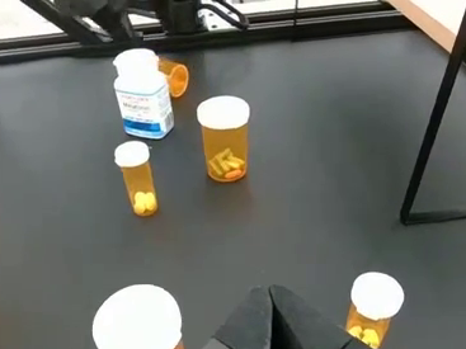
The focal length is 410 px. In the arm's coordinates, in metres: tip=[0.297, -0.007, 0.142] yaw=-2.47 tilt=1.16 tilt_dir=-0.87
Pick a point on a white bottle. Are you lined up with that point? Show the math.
White bottle: at (141, 84)
Going straight down, the gripper lands: below the image
Error right in the image ≈ -0.103 m
Error up in the image ≈ 0.328 m
Image right, in the arm's axes = (cos(yaw), sin(yaw)) = (cos(-2.47), sin(-2.47)) = (-0.783, -0.622)
Image up, in the arm's axes = (-sin(yaw), cos(yaw)) = (0.622, -0.783)
Move = error right × image right + error up × image up = -0.103 × (-0.783, -0.622) + 0.328 × (0.622, -0.783) = (0.285, -0.193) m
Target = tip + move = (0.297, -0.007) + (0.285, -0.193) = (0.582, -0.200) m
Length of the move = √(0.285² + (-0.193)²) = 0.344 m
Lined up (within 0.02 m)? 0.344 ≥ 0.02, so no
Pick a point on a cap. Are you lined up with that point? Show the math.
Cap: at (139, 319)
Going straight down, the gripper lands: below the image
Error right in the image ≈ -0.064 m
Error up in the image ≈ 0.057 m
Image right, in the arm's axes = (cos(yaw), sin(yaw)) = (cos(-2.47), sin(-2.47)) = (-0.783, -0.622)
Image up, in the arm's axes = (-sin(yaw), cos(yaw)) = (0.622, -0.783)
Move = error right × image right + error up × image up = -0.064 × (-0.783, -0.622) + 0.057 × (0.622, -0.783) = (0.086, -0.005) m
Target = tip + move = (0.297, -0.007) + (0.086, -0.005) = (0.383, -0.012) m
Length of the move = √(0.086² + (-0.005)²) = 0.086 m
Lined up (within 0.02 m)? 0.086 ≥ 0.02, so no
